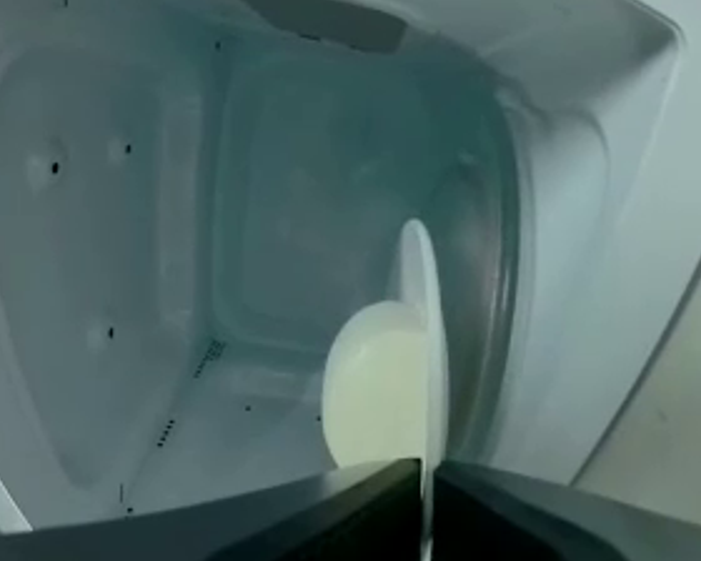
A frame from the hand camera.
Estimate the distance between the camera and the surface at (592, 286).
about 3.0 inches
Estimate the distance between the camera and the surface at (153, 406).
about 11.3 inches
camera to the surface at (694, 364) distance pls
about 3.3 inches
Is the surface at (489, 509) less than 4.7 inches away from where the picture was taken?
yes
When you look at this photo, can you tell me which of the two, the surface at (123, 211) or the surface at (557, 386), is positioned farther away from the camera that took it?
the surface at (123, 211)
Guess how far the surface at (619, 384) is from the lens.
about 3.4 inches
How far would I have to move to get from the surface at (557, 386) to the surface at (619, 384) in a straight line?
about 0.8 inches
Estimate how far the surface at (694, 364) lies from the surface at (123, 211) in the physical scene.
about 11.7 inches
